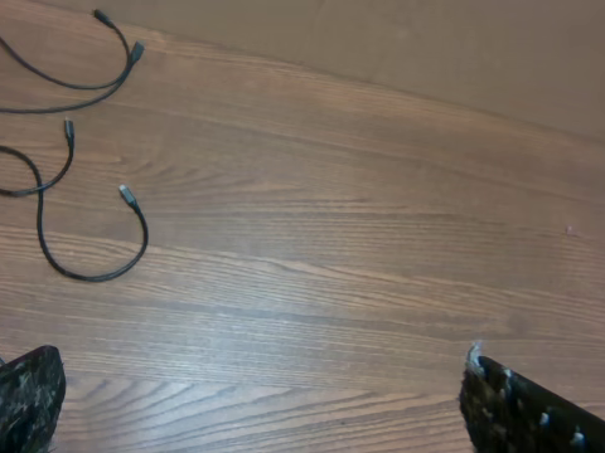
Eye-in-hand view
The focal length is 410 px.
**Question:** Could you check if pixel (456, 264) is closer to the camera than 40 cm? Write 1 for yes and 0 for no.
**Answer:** 0

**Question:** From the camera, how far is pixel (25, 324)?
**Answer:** 41.5 cm

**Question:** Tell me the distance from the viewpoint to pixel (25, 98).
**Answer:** 52.0 cm

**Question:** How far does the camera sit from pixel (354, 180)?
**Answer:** 66.2 cm

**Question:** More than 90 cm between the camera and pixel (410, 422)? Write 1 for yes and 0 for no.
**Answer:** 0

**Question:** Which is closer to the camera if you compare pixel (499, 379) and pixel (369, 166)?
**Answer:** pixel (499, 379)

